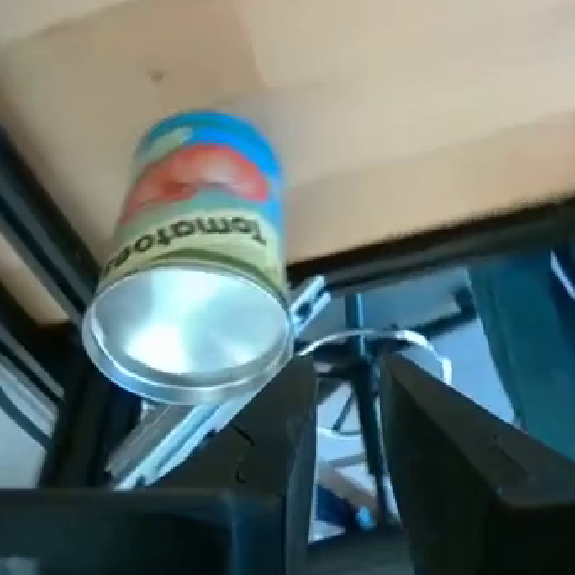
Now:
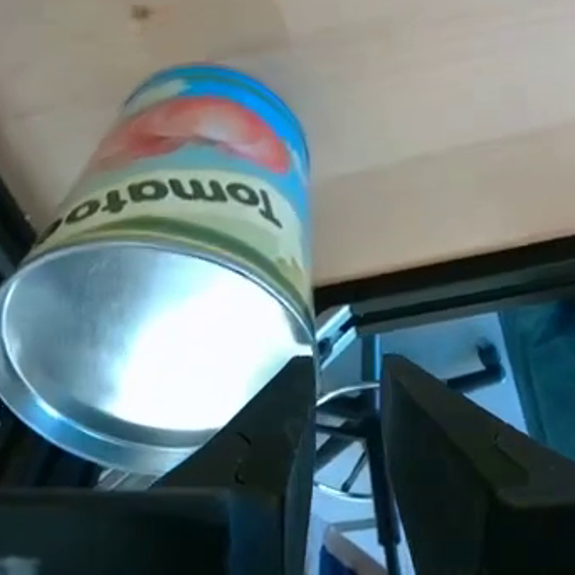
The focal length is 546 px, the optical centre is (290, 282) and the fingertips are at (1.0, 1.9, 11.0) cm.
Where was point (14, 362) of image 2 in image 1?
[101, 345]
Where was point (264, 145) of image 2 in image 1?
[250, 181]
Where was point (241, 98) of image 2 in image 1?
[232, 138]
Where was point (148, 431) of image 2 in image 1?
[188, 378]
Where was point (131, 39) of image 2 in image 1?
[150, 95]
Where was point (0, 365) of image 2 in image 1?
[94, 348]
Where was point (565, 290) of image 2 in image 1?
[512, 250]
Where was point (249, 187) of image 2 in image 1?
[245, 219]
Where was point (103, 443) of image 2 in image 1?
[159, 387]
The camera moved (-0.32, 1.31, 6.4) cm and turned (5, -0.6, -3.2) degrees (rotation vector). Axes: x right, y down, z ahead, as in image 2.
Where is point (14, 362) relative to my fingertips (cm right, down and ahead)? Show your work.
Same point in image 1: (101, 345)
Lens distortion: small
Corrected for the turn = (101, 345) rotated by (-5, 0.6, 3.2) degrees = (100, 383)
Shift in x = 100 - 14 = 86 px
Pixels from centre = 100 - 290 = -190 px
Depth = (focal length × move right - pixels from centre × move ahead) / shift = (546 × (-0.32) - (-190) × 6.4) / 86 = (-174.72 - (-1216)) / 86 = 1041.28 / 86 = 12.1 cm
Right of the camera = (x - centre x) × depth / focal length = (14 - 290) × 12.1 / 546 = -6.1 cm
Down from the camera = (y - centre y) × depth / focal length = (362 - 282) × 12.1 / 546 = 1.8 cm
From the fingertips = (right, down, depth) - fingertips = (-6.1, 1.8, 12.1) - (1.0, 1.9, 11.0) = (-7.1, -0.1, 1.1) cm
Between the fingers? no
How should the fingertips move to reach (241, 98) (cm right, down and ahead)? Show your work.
Same point in image 1: (232, 138)
Lens distortion: small
Corrected for the turn = (232, 138) rotated by (-5, 0.6, 3.2) degrees = (245, 185)
Shift in y = 185 - 98 = 87 px
Pixels from centre = 185 - 282 = -97 px
Depth = (focal length × move down - pixels from centre × move ahead) / shift = (546 × 1.31 - (-97) × 6.4) / 87 = (715.26 - (-620.8)) / 87 = 1336.06 / 87 = 15.4 cm
Right of the camera = (x - centre x) × depth / focal length = (241 - 290) × 15.4 / 546 = -1.4 cm
Down from the camera = (y - centre y) × depth / focal length = (98 - 282) × 15.4 / 546 = -5.2 cm
From the fingertips = (right, down, depth) - fingertips = (-1.4, -5.2, 15.4) - (1.0, 1.9, 11.0) = (-2.4, -7.1, 4.4) cm
Between the fingers? no
